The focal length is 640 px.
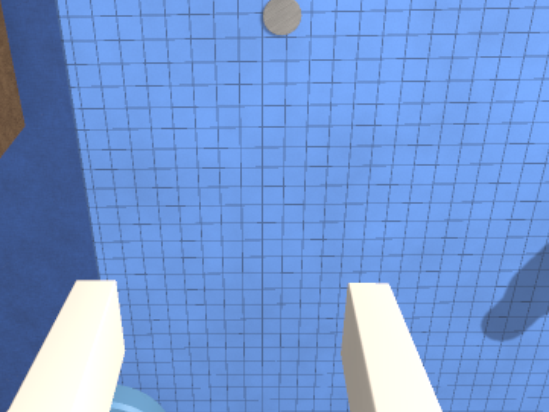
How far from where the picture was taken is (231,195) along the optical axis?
0.389 meters

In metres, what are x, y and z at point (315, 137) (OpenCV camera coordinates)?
(0.023, -0.040, 0.372)

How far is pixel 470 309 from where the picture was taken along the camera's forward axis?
1.443 ft

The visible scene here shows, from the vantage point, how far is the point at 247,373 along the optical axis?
0.461 meters

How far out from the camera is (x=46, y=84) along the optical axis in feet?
3.530

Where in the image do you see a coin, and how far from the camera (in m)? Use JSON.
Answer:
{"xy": [282, 15], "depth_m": 0.335}

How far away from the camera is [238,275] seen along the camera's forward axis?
1.373 feet

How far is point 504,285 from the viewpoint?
431 mm

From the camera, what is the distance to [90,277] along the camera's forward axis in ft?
4.192

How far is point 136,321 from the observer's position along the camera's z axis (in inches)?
17.08

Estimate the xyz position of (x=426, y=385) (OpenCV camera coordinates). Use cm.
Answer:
(2.0, 2.4, 8.5)

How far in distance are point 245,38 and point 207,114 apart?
0.159 feet
